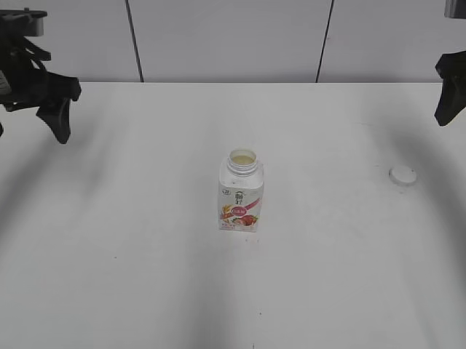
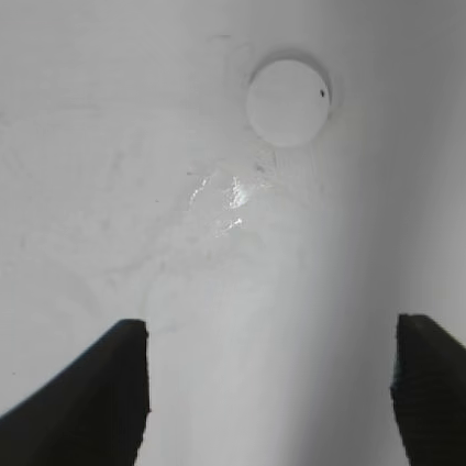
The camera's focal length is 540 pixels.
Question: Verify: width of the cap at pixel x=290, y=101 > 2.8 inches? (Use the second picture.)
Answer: no

